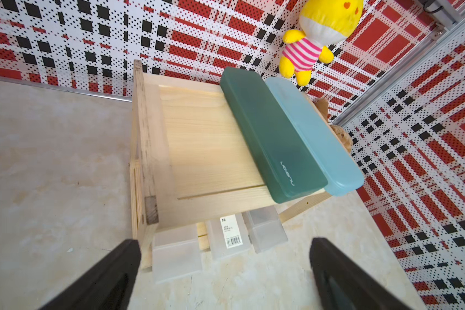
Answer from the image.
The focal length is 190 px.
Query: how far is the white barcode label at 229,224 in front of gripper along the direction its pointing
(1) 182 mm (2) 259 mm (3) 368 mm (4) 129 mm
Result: 1
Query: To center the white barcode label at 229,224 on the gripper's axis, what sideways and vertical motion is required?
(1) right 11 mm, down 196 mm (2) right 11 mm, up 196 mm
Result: 1
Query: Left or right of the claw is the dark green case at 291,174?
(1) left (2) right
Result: 2
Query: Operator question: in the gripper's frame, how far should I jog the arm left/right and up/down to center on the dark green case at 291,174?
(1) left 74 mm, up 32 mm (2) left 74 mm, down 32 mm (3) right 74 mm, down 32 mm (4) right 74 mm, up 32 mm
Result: 3
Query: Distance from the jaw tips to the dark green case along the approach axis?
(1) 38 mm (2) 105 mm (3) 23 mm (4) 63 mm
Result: 2
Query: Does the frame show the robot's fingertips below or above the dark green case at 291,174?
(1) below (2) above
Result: 1
